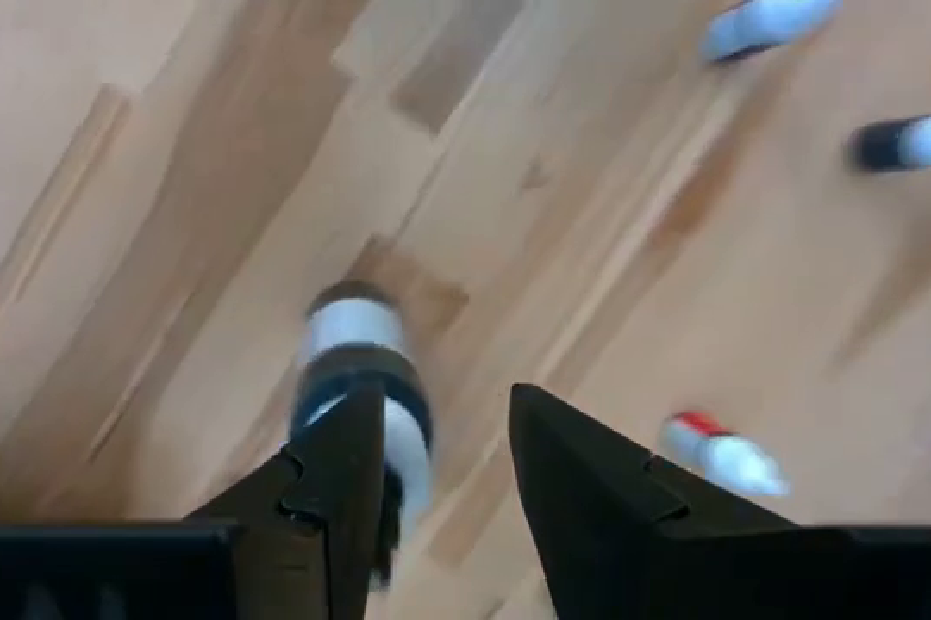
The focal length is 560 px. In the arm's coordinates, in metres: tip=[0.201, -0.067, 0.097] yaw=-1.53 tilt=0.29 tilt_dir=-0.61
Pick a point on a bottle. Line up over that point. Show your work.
Bottle: at (721, 455)
Going straight down, the gripper lands at: (385, 333)
Error right in the picture: about 0.119 m
Error up in the picture: about -0.044 m
Picture right, in the arm's axes = (cos(yaw), sin(yaw)) = (cos(-1.53), sin(-1.53)) = (0.041, -0.999)
Picture up, in the arm's axes = (-sin(yaw), cos(yaw)) = (0.999, 0.041)
Move = error right * picture right + error up * picture up = 0.119 * (0.041, -0.999) + (-0.044) * (0.999, 0.041) = (-0.039, -0.121) m
Target = tip + move = (0.201, -0.067) + (-0.039, -0.121) = (0.162, -0.188) m
Distance to move = sqrt((-0.039)^2 + (-0.121)^2) = 0.127 m
Lined up already (within 0.02 m)? 0.127 >= 0.02, so no
